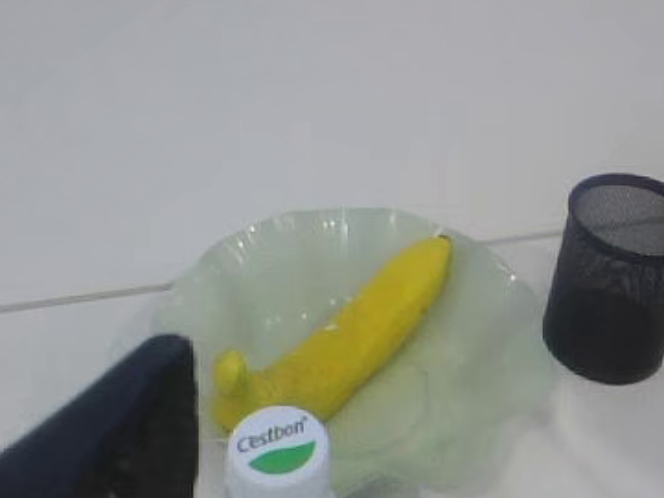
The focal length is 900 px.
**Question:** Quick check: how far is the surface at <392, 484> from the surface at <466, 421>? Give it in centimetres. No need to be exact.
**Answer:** approximately 6 cm

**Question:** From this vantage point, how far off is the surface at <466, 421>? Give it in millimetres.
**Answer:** approximately 527 mm

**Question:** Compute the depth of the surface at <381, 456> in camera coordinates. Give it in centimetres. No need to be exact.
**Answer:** approximately 51 cm

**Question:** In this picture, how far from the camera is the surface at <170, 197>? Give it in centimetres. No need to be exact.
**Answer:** approximately 68 cm

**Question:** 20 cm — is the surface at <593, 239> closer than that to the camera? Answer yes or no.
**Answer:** no

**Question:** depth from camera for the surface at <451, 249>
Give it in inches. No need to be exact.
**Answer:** approximately 22 in

